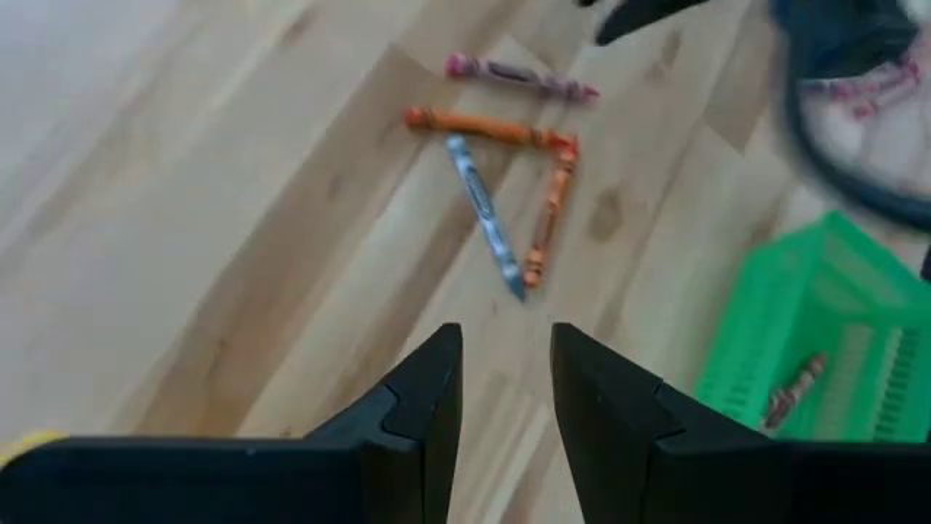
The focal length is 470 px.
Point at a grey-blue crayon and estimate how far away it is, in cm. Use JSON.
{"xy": [457, 146], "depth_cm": 24.5}
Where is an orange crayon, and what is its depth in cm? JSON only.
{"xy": [444, 121], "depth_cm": 24.6}
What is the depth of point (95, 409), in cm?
18.9
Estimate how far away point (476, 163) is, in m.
0.25
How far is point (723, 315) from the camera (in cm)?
29.2
